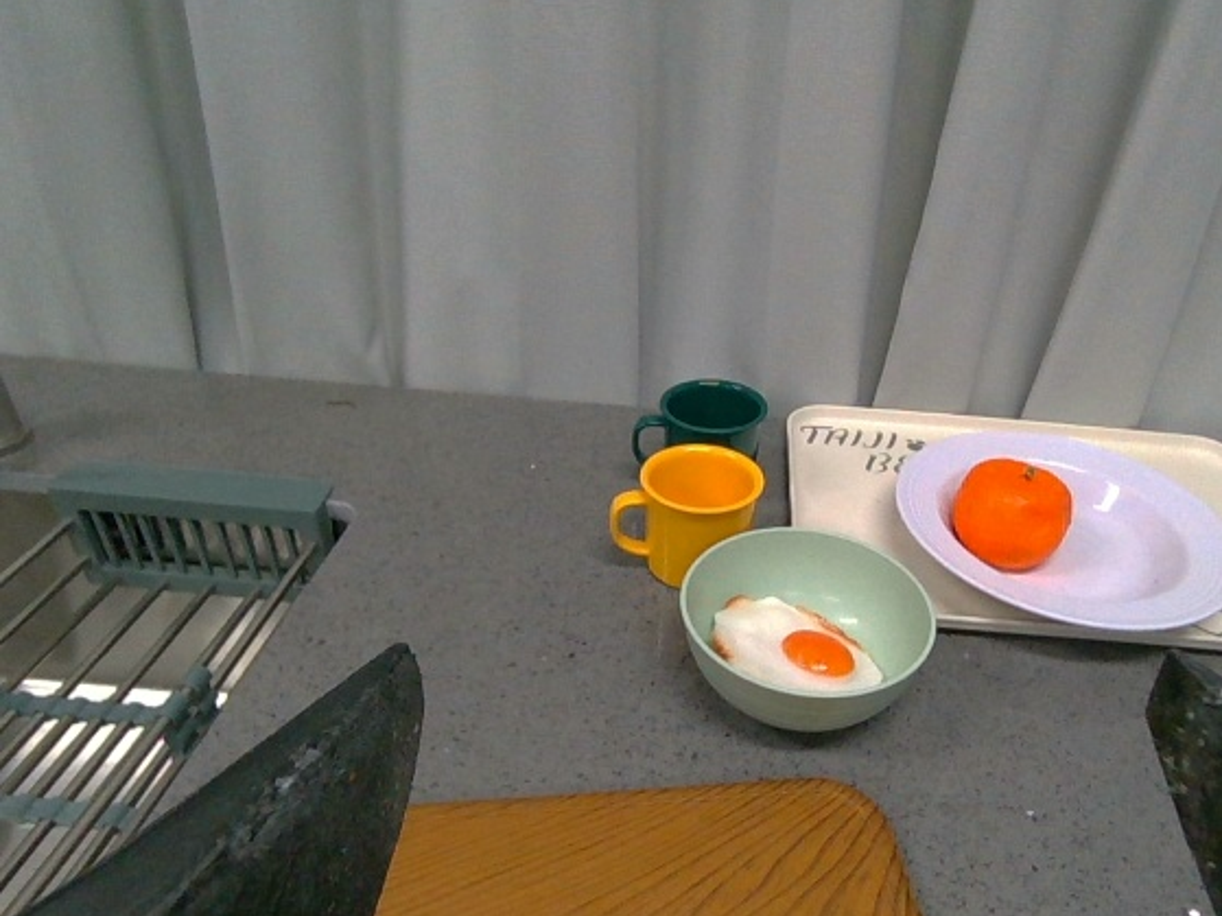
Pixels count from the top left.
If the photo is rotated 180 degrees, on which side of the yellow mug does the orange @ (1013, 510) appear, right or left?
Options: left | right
left
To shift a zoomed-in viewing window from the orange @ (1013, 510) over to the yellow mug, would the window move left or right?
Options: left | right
left
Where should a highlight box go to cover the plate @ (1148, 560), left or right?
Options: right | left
right
